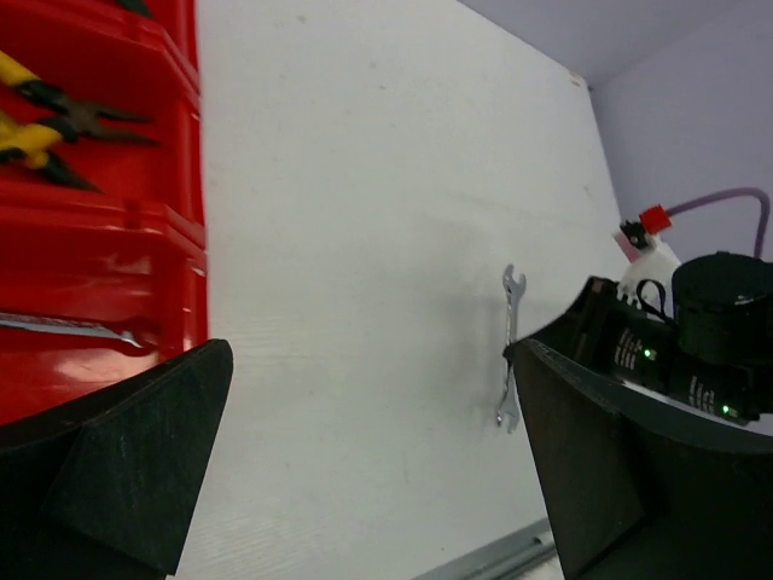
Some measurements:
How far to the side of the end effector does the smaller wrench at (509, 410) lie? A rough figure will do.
Right by 136 mm.
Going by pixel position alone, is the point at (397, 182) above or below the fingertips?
Above.
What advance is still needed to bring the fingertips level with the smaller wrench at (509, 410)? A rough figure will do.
146 mm.
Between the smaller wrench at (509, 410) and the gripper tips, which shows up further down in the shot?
The smaller wrench at (509, 410).
